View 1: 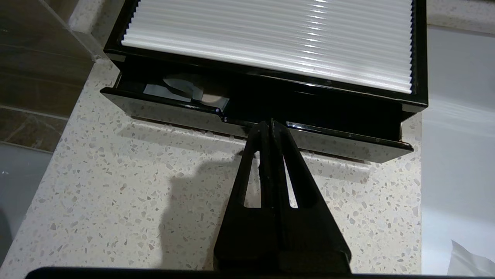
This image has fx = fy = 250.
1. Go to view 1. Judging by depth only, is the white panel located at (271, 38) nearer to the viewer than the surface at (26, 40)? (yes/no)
Yes
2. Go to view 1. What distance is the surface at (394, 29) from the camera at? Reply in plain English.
The scene depth at the surface at (394, 29) is 174 mm.
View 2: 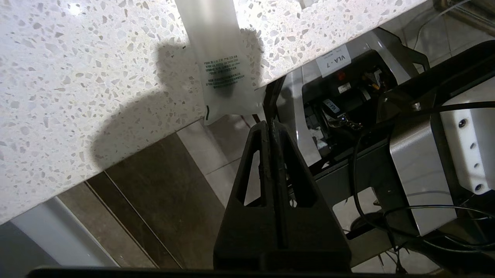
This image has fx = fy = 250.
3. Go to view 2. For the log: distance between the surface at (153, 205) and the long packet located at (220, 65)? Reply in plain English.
Measured in 3D, the distance from the surface at (153, 205) to the long packet located at (220, 65) is 584 mm.
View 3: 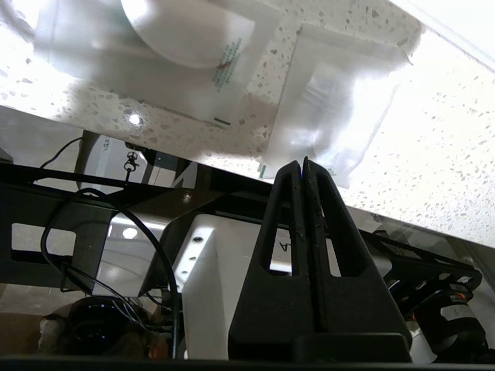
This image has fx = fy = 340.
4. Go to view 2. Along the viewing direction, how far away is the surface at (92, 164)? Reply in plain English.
The depth of the surface at (92, 164) is 182 mm.
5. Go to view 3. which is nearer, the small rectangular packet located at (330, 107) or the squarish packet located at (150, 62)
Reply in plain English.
For the small rectangular packet located at (330, 107) versus the squarish packet located at (150, 62), closer to the camera is the squarish packet.
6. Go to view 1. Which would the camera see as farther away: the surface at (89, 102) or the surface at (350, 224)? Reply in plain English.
Given the surface at (89, 102) and the surface at (350, 224), the farther one from the lens is the surface at (89, 102).
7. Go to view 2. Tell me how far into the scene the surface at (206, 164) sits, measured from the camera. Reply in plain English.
Measured from the camera, the surface at (206, 164) is 1159 mm away.
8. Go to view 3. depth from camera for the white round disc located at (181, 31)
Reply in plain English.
Measured from the camera, the white round disc located at (181, 31) is 161 mm away.
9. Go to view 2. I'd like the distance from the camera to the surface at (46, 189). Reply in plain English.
The distance from the camera to the surface at (46, 189) is 185 mm.
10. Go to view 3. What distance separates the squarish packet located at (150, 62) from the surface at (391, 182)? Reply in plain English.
A string stretched from the squarish packet located at (150, 62) to the surface at (391, 182) would measure 197 mm.
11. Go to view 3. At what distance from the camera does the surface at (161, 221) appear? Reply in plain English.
The camera sees the surface at (161, 221) at a depth of 349 mm.
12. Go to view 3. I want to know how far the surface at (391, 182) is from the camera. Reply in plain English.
Seen from the camera, the surface at (391, 182) lies at a depth of 262 mm.
